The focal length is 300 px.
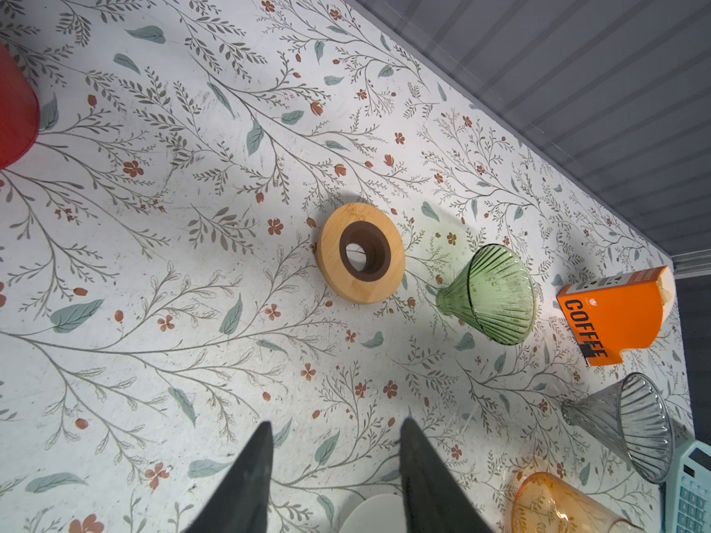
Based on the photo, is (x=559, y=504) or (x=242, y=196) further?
(x=559, y=504)

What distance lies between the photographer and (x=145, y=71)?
0.268m

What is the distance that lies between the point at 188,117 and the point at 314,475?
333mm

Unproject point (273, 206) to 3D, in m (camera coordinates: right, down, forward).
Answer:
(-0.084, -0.057, 0.299)

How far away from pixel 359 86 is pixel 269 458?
0.407 meters

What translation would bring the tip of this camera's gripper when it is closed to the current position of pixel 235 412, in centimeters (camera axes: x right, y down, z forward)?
(-9.4, 6.4, 15.1)

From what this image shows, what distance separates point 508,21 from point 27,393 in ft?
2.106

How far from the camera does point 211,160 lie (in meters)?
0.279

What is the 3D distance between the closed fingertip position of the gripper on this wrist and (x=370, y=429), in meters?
0.229

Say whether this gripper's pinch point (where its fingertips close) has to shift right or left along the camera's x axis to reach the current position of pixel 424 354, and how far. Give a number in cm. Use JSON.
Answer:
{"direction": "right", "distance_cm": 8.4}

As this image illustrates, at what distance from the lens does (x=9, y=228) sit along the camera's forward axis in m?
0.200

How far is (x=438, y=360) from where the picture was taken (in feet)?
1.166

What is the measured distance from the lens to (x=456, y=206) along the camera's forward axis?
16.77 inches

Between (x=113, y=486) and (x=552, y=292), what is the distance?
56.2 centimetres

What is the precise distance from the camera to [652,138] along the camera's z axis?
1.738ft

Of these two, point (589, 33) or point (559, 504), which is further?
point (589, 33)

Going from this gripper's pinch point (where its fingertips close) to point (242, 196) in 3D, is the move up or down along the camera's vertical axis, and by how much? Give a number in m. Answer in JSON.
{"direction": "up", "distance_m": 0.115}

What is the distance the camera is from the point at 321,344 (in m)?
0.292

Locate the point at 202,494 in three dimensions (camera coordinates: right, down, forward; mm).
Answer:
(-119, 164, 223)

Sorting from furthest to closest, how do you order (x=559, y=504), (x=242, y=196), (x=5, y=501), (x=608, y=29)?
(x=608, y=29) > (x=559, y=504) > (x=242, y=196) > (x=5, y=501)

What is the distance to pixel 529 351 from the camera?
43.1 centimetres

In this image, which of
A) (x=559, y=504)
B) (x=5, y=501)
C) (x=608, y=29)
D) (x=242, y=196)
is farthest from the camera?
(x=608, y=29)

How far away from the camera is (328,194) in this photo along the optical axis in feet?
1.091

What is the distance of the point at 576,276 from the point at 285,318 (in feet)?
1.629

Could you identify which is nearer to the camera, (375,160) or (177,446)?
(177,446)

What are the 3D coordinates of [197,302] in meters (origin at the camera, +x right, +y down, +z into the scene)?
(-0.136, 0.029, 0.249)

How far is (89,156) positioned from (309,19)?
298mm
